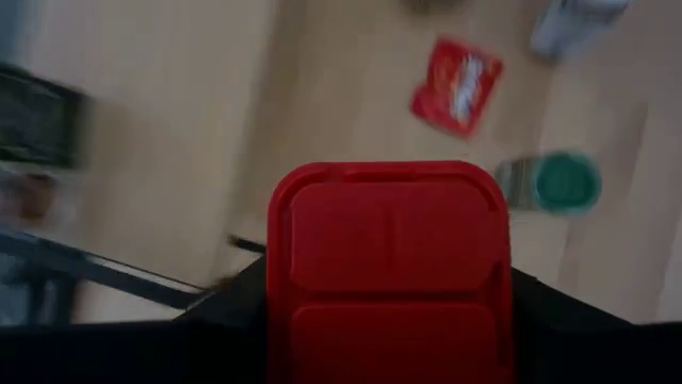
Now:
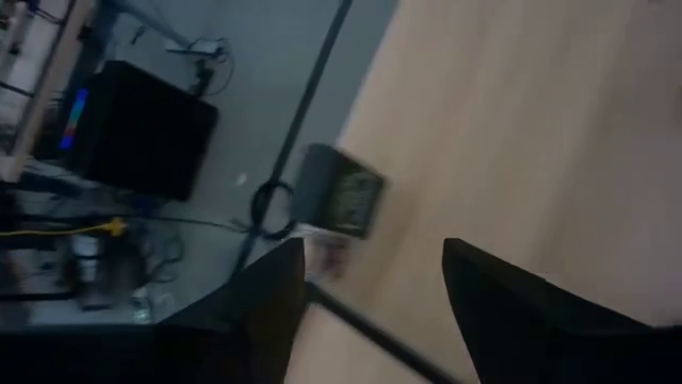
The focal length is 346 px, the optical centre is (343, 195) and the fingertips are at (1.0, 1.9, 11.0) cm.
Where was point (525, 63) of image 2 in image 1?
out of view
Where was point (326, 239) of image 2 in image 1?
[11, 178]
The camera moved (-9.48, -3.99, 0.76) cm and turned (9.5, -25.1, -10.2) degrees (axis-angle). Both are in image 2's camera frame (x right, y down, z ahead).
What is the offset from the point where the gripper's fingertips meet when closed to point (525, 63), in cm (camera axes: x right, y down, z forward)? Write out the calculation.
Match in image 1: out of view, so can't triangulate
Depth ~ 25.8 cm
Right of the camera ~ 13.8 cm
Down from the camera ~ -9.9 cm
From the fingertips = (right, down, depth) - fingertips = (13.8, -9.9, 25.8) - (1.0, 1.9, 11.0) = (12.8, -11.8, 14.8) cm
Between the fingers? no
